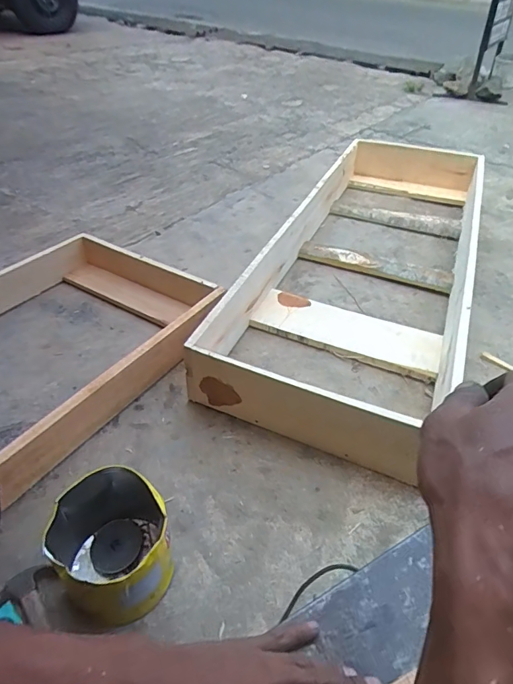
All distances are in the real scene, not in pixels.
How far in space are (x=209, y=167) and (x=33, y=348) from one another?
1123 mm

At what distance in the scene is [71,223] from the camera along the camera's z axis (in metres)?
1.40

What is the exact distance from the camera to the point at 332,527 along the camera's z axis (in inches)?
27.83

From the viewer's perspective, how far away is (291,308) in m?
1.08

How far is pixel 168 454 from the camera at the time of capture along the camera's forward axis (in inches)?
31.19

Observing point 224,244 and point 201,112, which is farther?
point 201,112

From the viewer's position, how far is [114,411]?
0.82 meters

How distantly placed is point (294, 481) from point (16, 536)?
446mm

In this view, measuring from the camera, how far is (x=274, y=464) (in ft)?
2.59

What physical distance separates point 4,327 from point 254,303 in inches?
22.98

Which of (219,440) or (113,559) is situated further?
(219,440)

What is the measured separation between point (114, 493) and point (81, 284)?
2.159ft

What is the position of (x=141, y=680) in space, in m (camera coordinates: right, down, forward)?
(-0.081, 0.238, 0.308)

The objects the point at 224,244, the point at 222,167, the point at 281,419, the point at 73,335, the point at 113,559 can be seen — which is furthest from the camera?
the point at 222,167

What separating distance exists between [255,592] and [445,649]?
0.53m

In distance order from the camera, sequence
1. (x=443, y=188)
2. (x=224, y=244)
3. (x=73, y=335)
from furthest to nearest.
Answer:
(x=443, y=188) → (x=224, y=244) → (x=73, y=335)

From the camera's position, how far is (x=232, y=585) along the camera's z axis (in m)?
0.64

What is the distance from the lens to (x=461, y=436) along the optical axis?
0.22m

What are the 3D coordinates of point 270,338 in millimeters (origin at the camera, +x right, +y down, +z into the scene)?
(34, -9, 1034)

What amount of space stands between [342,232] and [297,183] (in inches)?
15.45

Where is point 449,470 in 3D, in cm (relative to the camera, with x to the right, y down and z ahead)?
(9.1, 6.0, 20.6)

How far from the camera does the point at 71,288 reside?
3.712ft

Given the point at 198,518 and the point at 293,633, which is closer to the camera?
the point at 293,633
